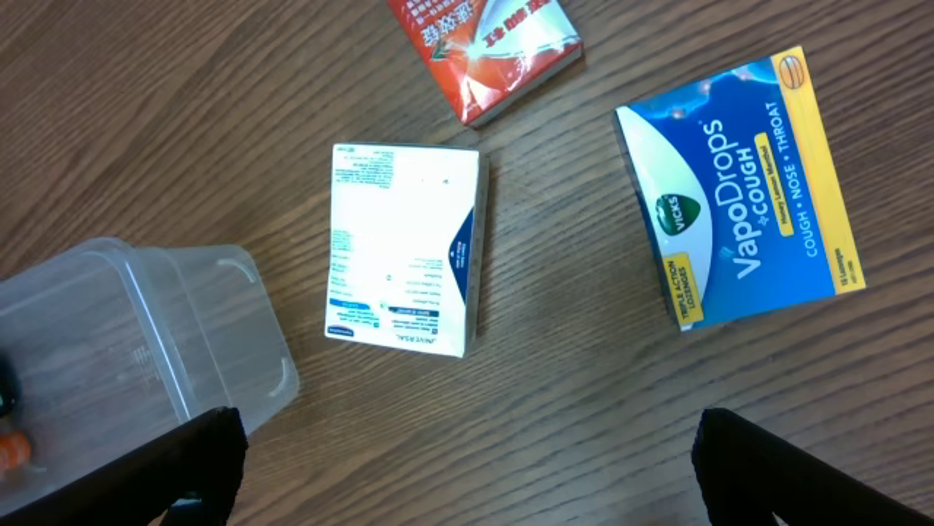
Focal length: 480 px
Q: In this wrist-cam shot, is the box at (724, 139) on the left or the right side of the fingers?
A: right
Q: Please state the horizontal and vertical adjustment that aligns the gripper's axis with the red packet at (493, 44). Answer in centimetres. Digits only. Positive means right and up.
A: 1.4, 7.1
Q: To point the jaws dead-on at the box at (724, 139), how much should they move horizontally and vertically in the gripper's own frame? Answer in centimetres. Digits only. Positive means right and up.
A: 11.9, 3.2
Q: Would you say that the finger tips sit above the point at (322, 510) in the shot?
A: yes
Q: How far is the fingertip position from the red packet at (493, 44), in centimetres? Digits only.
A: 19.8
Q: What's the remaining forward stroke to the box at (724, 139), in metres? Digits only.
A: 0.148
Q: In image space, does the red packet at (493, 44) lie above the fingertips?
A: yes
